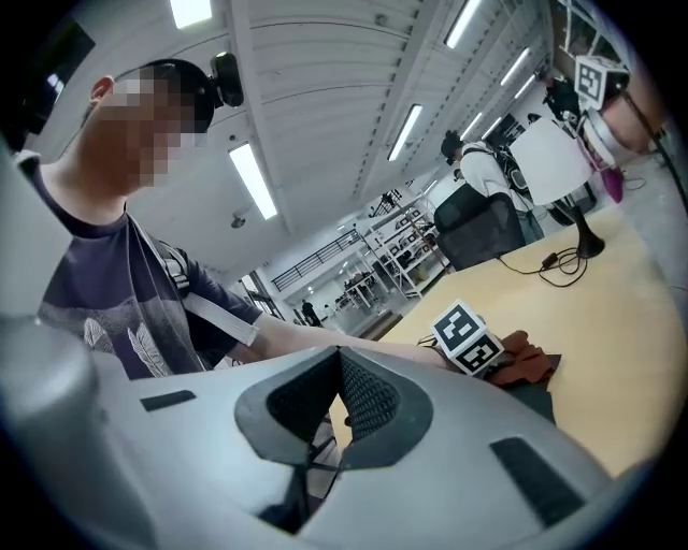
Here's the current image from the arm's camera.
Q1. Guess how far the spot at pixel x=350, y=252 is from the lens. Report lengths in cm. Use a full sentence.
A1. The spot at pixel x=350, y=252 is at a depth of 383 centimetres.

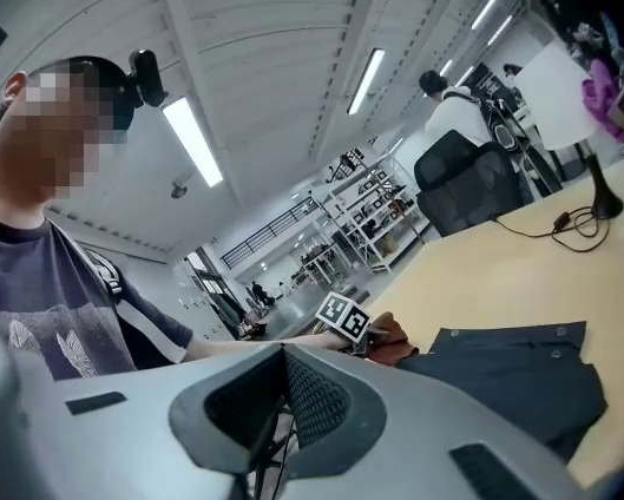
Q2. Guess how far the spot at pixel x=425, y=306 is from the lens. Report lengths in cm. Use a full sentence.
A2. The spot at pixel x=425, y=306 is at a depth of 52 centimetres.

